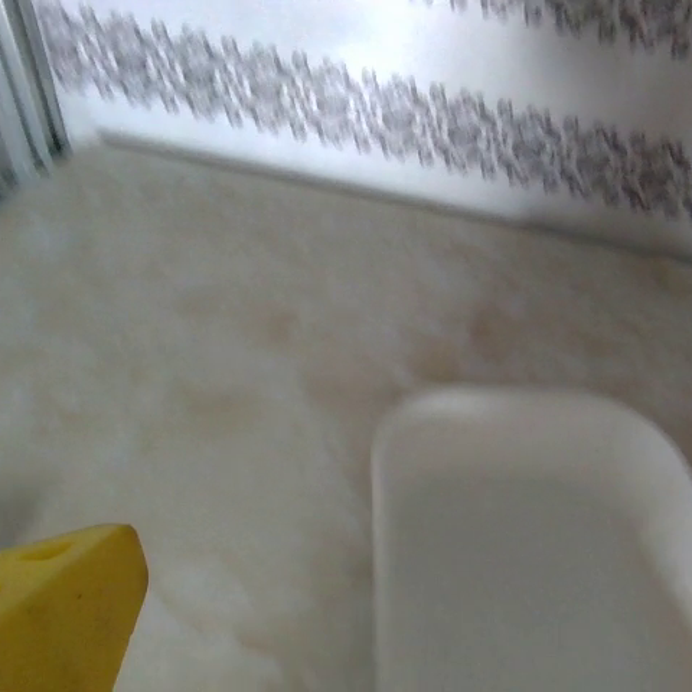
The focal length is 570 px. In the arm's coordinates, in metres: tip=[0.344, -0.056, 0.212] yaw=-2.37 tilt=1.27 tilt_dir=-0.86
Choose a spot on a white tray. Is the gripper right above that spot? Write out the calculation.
White tray: at (545, 532)
Where the gripper would land: below the image
Offset right in the image ≈ 0.110 m
Offset up in the image ≈ 0.116 m
Image right, in the arm's axes = (cos(yaw), sin(yaw)) = (cos(-2.37), sin(-2.37)) = (-0.717, -0.697)
Image up, in the arm's axes = (-sin(yaw), cos(yaw)) = (0.697, -0.717)
Move = offset right · image right + offset up · image up = 0.110 · (-0.717, -0.697) + 0.116 · (0.697, -0.717) = (0.002, -0.160) m
Target = tip + move = (0.344, -0.056) + (0.002, -0.160) = (0.346, -0.216) m
Length of the move = √(0.002² + (-0.160)²) = 0.160 m
Lined up (within 0.02 m)? 0.160 ≥ 0.02, so no
